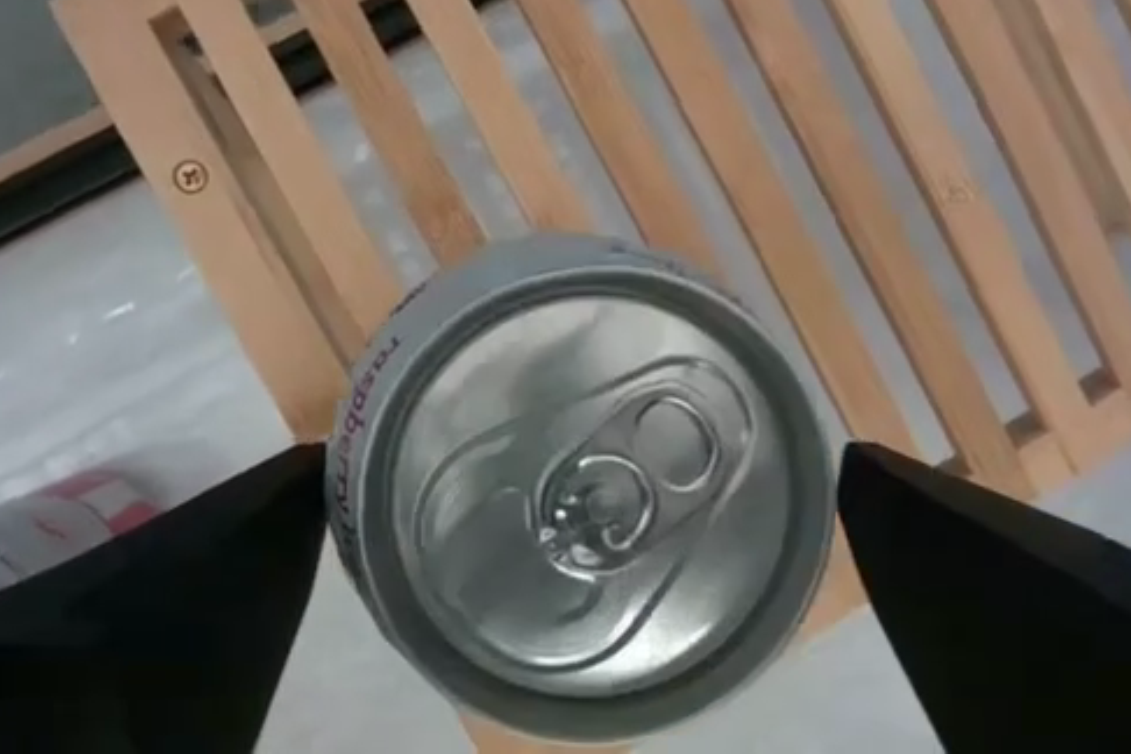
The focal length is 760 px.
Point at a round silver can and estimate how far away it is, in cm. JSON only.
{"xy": [580, 473], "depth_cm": 8.2}
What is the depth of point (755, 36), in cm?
20.9
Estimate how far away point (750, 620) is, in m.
0.087
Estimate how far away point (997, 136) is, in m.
0.218
